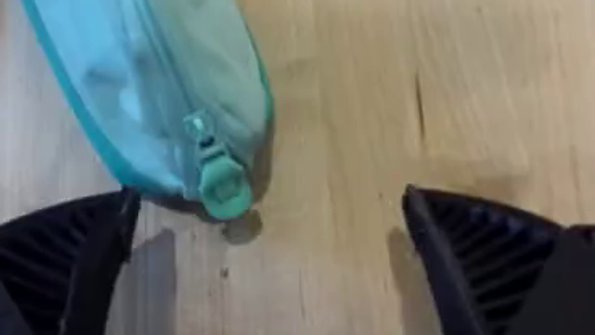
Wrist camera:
**Question:** Estimate how far from the lens pixel 127,150 is. Measure in cm.
**Answer:** 23.4

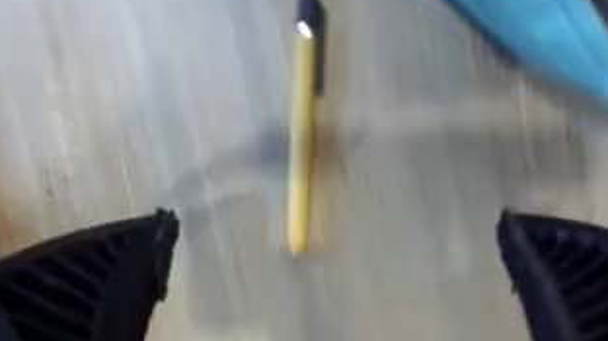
**Question:** Estimate how far from the lens pixel 119,201 is. Measure in cm.
**Answer:** 37.6

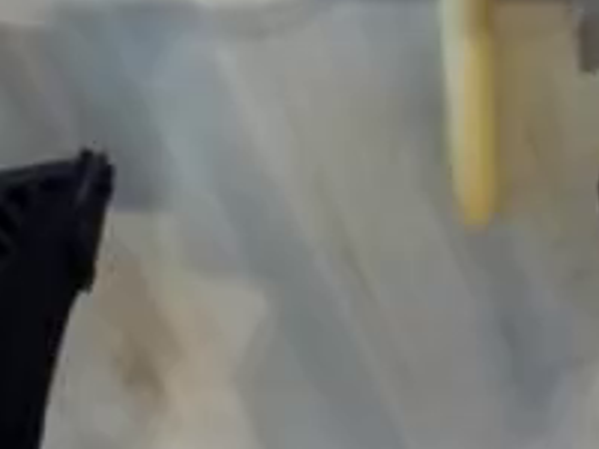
**Question:** Estimate how far from the lens pixel 414,411 is. Measure in cm.
**Answer:** 28.9

